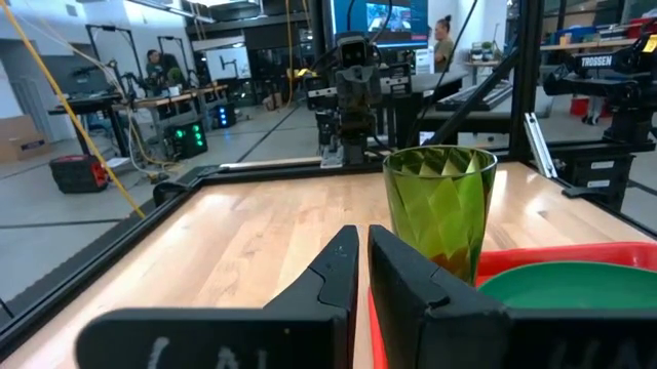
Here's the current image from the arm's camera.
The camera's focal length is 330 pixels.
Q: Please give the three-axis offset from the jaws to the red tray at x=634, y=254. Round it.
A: right: 0.32 metres, down: 0.14 metres and forward: 0.22 metres
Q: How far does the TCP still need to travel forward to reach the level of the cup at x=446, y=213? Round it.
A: roughly 0.13 metres
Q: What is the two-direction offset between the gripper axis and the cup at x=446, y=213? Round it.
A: right: 0.08 metres and down: 0.05 metres
